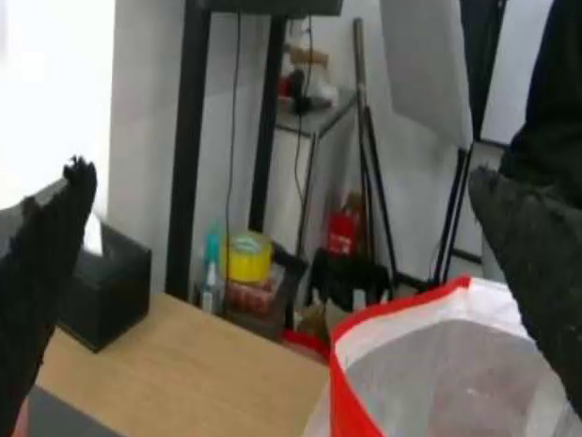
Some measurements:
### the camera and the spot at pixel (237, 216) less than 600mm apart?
No.

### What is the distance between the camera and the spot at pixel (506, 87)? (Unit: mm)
I'd say 2443mm.

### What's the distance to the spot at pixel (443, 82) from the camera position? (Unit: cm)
That's 166.1cm.

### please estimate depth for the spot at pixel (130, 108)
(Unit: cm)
Approximately 86.8cm.

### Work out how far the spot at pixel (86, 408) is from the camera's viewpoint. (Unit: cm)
60.5cm or so.

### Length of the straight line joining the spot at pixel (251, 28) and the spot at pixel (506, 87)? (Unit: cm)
173.8cm

